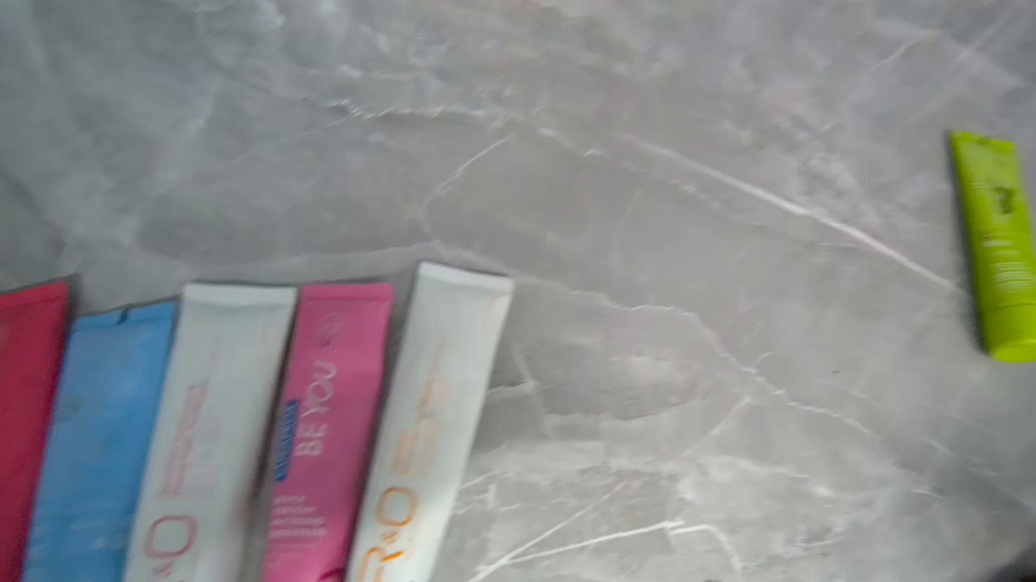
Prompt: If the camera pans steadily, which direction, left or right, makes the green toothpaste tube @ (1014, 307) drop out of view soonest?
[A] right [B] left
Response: B

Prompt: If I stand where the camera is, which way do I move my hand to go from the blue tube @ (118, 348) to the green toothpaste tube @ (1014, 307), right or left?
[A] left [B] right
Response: B

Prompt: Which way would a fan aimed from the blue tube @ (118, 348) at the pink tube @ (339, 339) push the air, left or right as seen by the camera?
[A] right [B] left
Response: A

